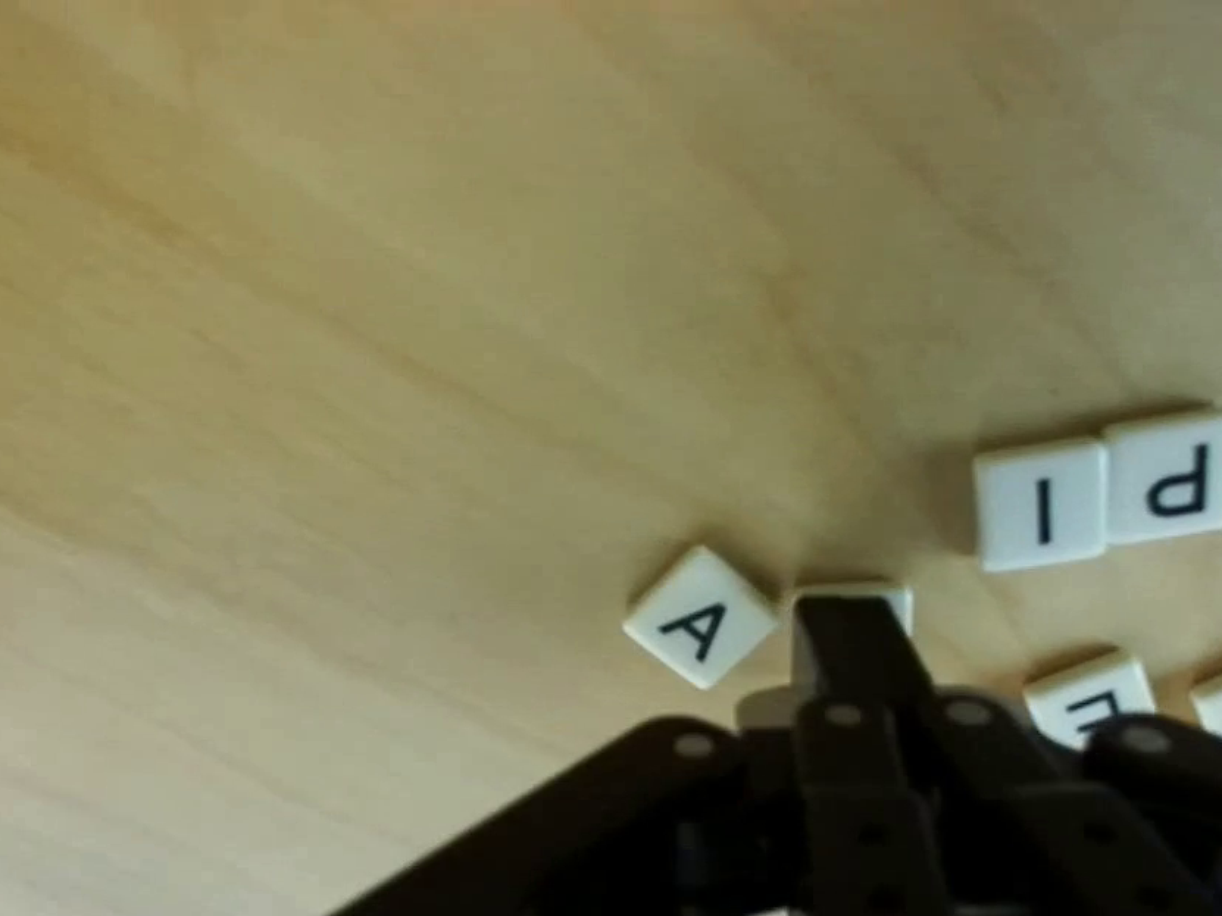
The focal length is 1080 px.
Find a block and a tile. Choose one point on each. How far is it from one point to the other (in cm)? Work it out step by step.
Block: at (703, 619), depth ≈ 17.2 cm
Tile: at (1037, 482), depth ≈ 15.9 cm
Difference in the image plane ≈ 5.3 cm
Depth difference = 17.2 − 15.9 = 1.3 cm
Straight-line distance = √(difference in the image plane² + depth difference²) = √(5.3² + 1.3²) = 5.5 cm
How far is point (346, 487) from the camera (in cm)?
16.6
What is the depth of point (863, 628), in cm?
15.4
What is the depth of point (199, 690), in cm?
18.5
